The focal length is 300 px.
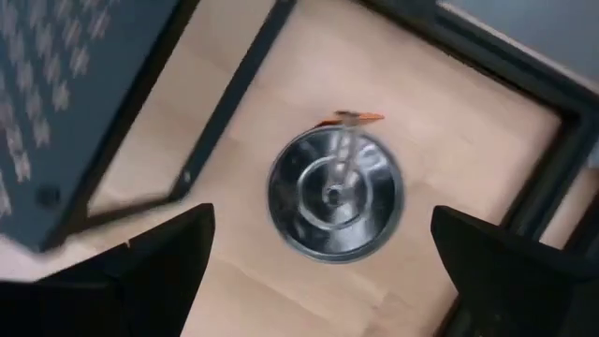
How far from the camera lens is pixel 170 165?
258mm

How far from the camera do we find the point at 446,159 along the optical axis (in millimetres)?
253

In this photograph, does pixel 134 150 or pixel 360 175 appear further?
pixel 134 150

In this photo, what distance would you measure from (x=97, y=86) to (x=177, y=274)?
85mm

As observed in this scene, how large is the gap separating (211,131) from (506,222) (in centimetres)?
25.7

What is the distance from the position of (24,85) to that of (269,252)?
0.633ft

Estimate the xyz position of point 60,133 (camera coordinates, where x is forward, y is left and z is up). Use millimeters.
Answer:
(119, 94, 14)

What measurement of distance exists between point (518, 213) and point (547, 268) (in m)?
0.221

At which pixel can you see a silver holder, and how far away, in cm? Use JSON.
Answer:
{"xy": [335, 195], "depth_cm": 16.9}

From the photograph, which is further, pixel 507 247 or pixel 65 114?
pixel 65 114

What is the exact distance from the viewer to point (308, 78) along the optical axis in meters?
0.252

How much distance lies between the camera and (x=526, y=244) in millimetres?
75

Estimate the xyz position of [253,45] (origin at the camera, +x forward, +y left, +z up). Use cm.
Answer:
(25.2, 3.8, 10.2)

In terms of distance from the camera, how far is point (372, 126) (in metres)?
0.253

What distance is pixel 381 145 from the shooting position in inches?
6.51

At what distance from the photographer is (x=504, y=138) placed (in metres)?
0.252

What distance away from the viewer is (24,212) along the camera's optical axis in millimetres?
120

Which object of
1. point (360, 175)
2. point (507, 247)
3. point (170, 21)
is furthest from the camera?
point (360, 175)
